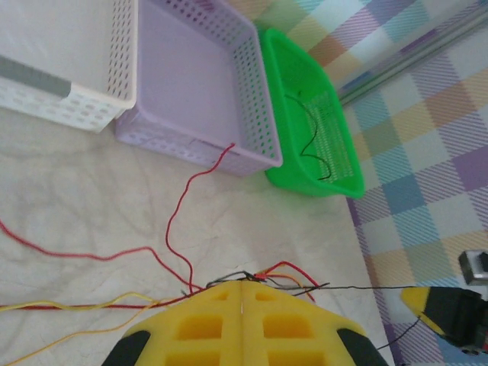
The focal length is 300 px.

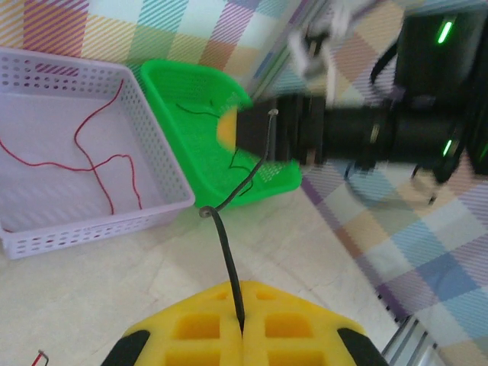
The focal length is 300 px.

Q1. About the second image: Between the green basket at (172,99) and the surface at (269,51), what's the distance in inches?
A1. About 12.2 inches

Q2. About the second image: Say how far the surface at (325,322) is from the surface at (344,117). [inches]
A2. About 8.6 inches

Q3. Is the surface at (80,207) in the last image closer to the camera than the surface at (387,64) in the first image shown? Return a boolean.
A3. True

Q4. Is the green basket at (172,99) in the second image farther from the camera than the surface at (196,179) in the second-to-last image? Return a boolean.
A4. True

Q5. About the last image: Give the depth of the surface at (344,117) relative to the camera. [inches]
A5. About 10.0 inches

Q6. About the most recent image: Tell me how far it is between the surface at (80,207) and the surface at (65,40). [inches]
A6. About 11.5 inches

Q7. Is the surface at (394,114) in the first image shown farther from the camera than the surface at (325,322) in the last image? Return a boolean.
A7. True

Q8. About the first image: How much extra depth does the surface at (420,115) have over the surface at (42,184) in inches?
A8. About 18.8 inches

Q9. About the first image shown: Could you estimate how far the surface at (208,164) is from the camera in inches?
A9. About 18.6 inches

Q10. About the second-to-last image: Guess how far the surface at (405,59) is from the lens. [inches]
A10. About 31.5 inches

